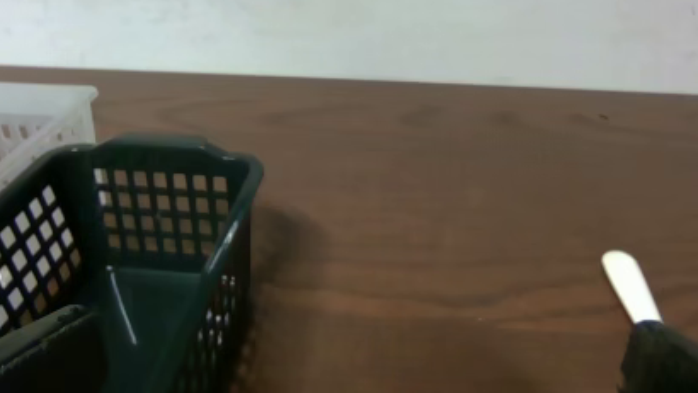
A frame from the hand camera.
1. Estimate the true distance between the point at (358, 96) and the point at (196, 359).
approx. 38.9 cm
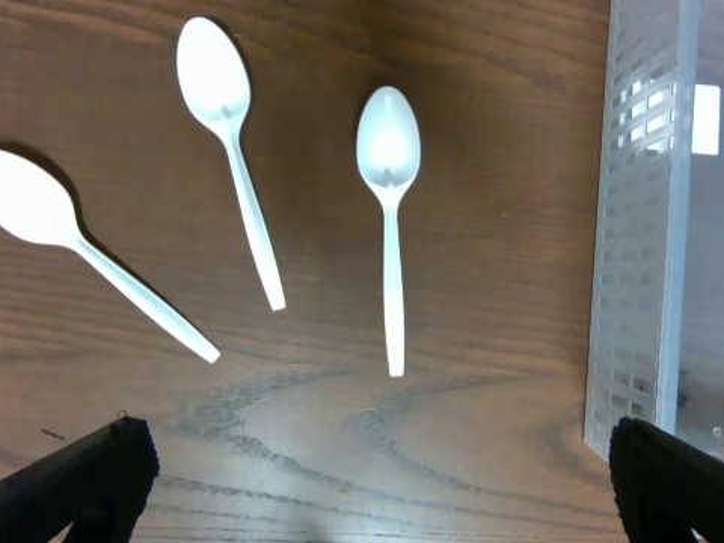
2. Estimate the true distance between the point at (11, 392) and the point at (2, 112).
approx. 15.9 cm
